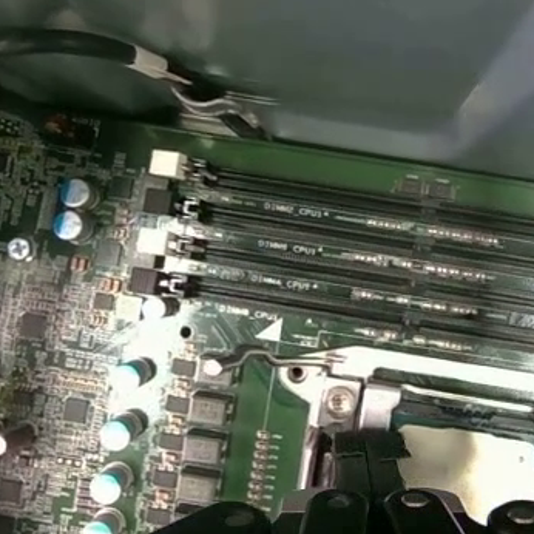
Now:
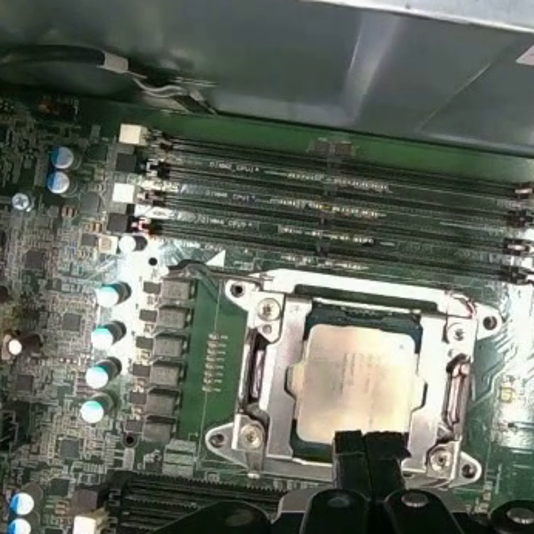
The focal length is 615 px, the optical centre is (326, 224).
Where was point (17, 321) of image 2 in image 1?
[5, 407]
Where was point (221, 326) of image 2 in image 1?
[273, 421]
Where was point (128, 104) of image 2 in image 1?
[164, 127]
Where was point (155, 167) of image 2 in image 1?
[194, 208]
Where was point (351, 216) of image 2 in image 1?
[449, 279]
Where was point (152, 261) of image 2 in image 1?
[184, 332]
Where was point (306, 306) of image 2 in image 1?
[391, 398]
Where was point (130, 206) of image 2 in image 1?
[159, 258]
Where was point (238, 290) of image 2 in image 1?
[297, 374]
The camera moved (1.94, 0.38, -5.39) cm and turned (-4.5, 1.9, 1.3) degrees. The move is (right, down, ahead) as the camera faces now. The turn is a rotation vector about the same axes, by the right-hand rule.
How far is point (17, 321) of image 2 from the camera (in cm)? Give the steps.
Same point in image 1: (5, 407)
Lens distortion: small
With the camera's turn undone = (5, 407) rotated by (4.5, -1.9, -1.3) degrees = (-11, 366)
Shift in y = 366 − 321 = 45 px
Pixels from centre = 366 − 224 = 142 px
Depth = (focal length × move down − pixels from centre × move ahead) / shift = (615 × 0.38 − 142 × (-5.39)) / 45 = (233.7 − (-765.38)) / 45 = 999.08 / 45 = 22.2 cm
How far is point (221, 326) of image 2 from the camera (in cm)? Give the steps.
Same point in image 1: (273, 421)
Lens distortion: small
With the camera's turn undone = (273, 421) rotated by (4.5, -1.9, -1.3) degrees = (258, 371)
Shift in y = 371 − 326 = 45 px
Pixels from centre = 371 − 224 = 147 px
Depth = (focal length × move down − pixels from centre × move ahead) / shift = (615 × 0.38 − 147 × (-5.39)) / 45 = (233.7 − (-792.33)) / 45 = 1026.03 / 45 = 22.8 cm
